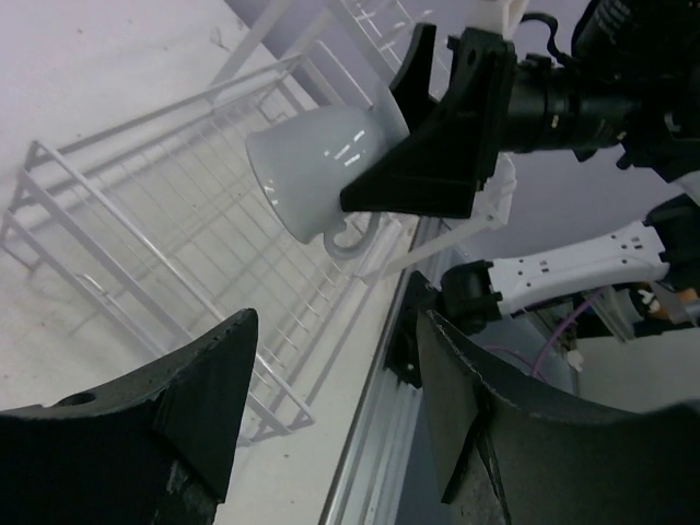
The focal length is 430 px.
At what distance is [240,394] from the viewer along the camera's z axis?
0.437 feet

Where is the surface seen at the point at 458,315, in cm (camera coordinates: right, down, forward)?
(13.3, 6.4, 55.5)

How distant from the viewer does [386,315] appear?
63.7 centimetres

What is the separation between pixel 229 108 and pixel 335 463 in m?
0.472

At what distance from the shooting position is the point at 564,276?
1.702 feet

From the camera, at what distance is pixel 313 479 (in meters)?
0.439

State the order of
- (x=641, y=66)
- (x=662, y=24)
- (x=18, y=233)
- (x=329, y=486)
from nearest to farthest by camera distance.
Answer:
(x=662, y=24)
(x=641, y=66)
(x=18, y=233)
(x=329, y=486)

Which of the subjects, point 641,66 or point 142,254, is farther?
point 142,254

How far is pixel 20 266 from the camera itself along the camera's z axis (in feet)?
1.102

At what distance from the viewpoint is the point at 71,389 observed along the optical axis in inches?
12.84

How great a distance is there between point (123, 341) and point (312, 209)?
22.3cm

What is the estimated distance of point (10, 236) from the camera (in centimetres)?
34.0

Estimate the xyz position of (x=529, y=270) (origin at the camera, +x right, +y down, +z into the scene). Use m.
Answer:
(0.219, 0.006, 0.539)

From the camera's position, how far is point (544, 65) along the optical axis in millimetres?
278

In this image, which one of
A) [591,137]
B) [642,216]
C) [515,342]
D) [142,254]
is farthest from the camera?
[515,342]

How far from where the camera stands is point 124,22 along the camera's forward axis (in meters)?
0.517

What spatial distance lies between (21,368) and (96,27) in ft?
1.288

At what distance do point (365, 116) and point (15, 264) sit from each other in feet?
0.980

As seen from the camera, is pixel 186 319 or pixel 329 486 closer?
pixel 186 319

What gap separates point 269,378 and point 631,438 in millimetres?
439

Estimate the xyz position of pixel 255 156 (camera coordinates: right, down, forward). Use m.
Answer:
(-0.064, -0.068, 0.266)

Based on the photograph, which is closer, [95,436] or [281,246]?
[95,436]

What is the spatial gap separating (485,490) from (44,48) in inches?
21.76
